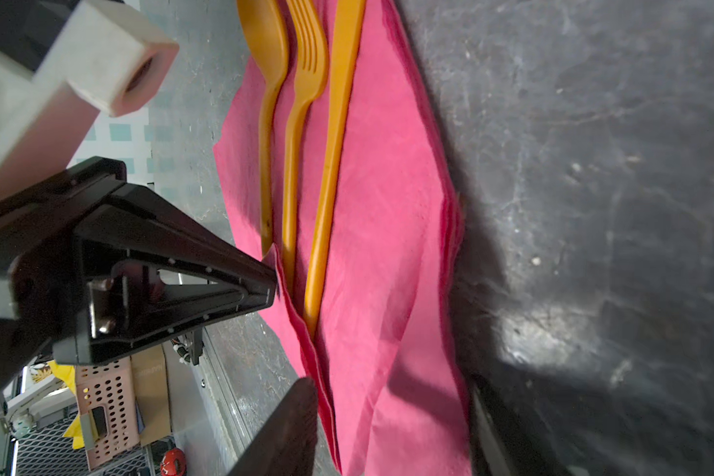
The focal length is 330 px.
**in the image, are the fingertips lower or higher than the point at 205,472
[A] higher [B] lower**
A

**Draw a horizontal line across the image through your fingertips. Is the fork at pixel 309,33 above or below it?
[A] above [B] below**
A

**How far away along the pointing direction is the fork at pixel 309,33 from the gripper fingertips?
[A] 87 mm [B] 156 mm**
A

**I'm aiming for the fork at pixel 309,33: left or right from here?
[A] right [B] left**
B

